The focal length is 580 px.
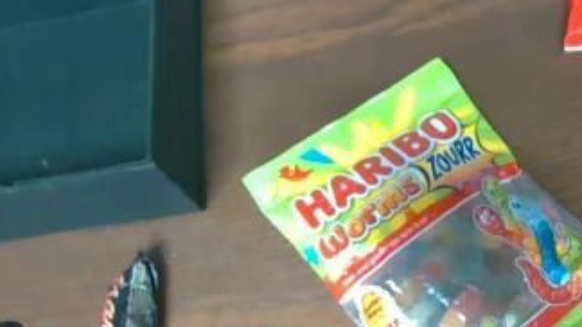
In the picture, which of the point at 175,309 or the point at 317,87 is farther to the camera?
the point at 317,87

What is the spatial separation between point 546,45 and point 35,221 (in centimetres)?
34.0

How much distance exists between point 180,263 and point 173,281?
0.011 metres

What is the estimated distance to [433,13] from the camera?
0.396 m

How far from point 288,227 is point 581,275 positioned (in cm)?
15.6

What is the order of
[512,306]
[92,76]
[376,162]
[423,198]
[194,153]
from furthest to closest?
[92,76]
[194,153]
[376,162]
[423,198]
[512,306]

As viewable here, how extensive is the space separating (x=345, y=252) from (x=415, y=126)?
8.9 cm

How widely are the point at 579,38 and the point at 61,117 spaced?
0.350m

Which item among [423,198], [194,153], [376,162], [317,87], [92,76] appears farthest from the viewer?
[92,76]

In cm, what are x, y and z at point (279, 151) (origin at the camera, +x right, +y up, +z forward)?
(-0.7, 0.8, 37.6)

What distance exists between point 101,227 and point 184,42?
13.1 centimetres

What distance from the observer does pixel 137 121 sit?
404 mm

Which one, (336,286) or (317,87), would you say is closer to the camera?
(336,286)

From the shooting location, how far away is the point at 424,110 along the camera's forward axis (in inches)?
13.75

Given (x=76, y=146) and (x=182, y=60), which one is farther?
(x=76, y=146)

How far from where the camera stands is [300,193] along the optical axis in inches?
13.28

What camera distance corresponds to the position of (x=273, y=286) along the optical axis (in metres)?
0.342

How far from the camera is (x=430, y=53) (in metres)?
0.384

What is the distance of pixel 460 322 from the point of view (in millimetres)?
287

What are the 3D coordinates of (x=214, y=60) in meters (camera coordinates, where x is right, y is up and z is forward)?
(-0.053, 0.073, 0.416)

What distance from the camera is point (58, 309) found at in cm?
36.3

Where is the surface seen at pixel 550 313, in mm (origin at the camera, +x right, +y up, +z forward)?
(129, -74, 284)

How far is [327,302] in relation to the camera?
332 millimetres
